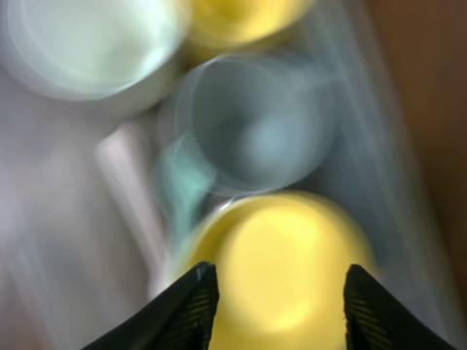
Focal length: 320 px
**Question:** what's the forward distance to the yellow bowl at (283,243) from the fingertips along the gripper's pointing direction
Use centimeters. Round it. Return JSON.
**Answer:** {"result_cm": 11}

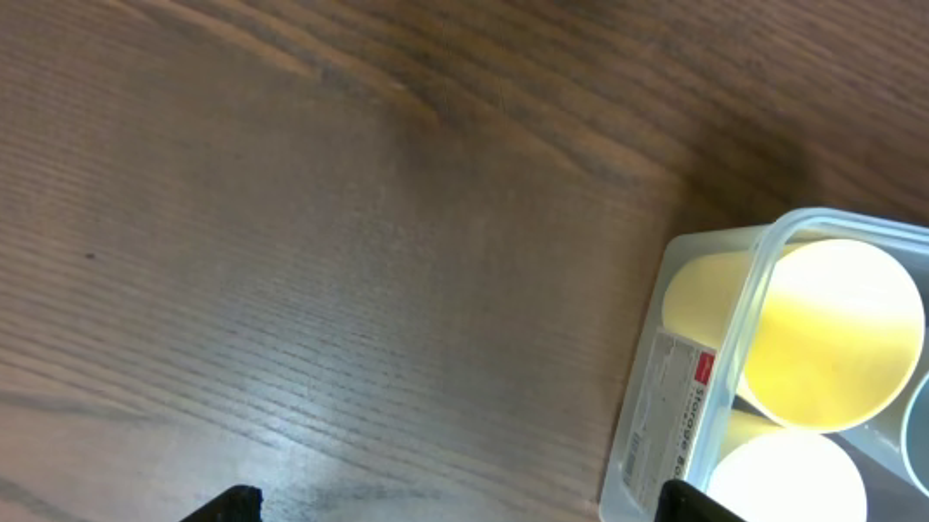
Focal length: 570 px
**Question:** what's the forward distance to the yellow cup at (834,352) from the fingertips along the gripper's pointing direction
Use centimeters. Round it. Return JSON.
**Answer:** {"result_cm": 14}

